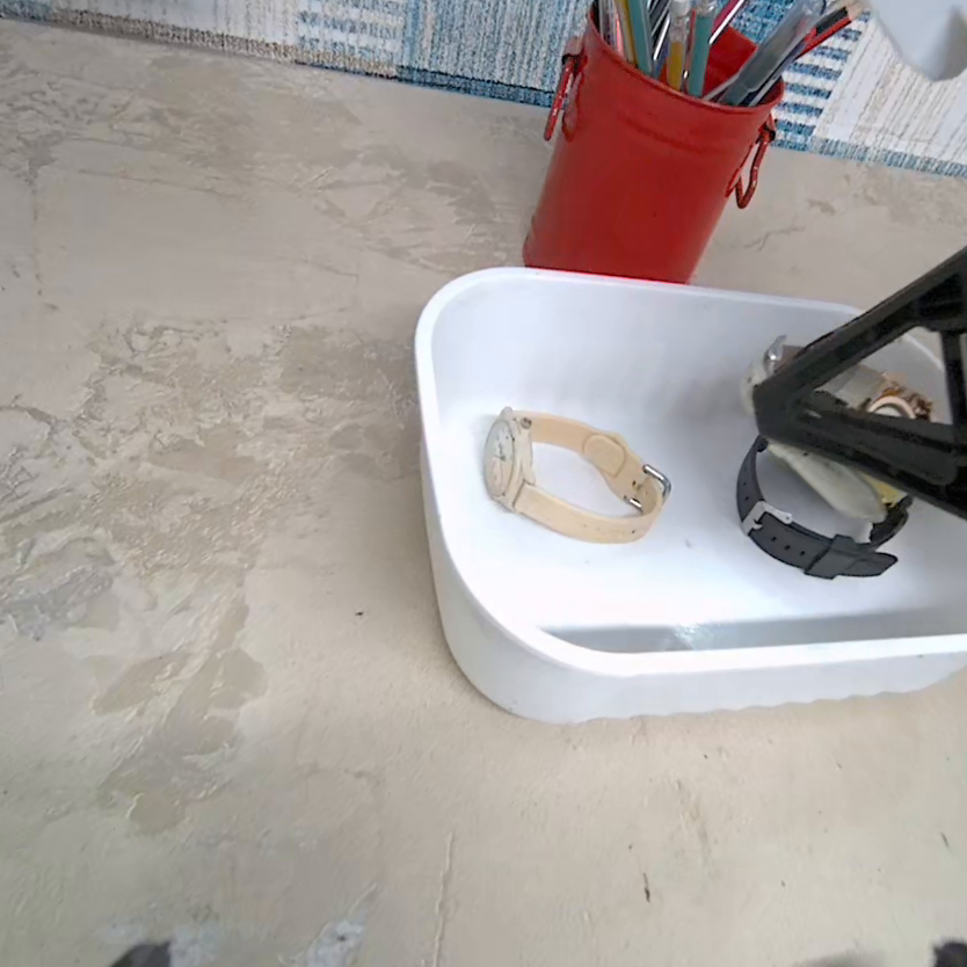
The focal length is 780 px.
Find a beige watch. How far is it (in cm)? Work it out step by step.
Position in the image: (517, 431)
Edge pixels: (485, 448), (661, 509)
Size in the image = sqrt((661 - 485)^2 + (509 - 448)^2) = 186 px
Physical size: about 7.7 cm
Depth = focal length * physical size / size in the image = 780 * 7.7 / 186 = 32.3 cm
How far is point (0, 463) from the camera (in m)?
0.267
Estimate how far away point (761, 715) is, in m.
0.292
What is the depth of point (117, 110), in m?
0.393
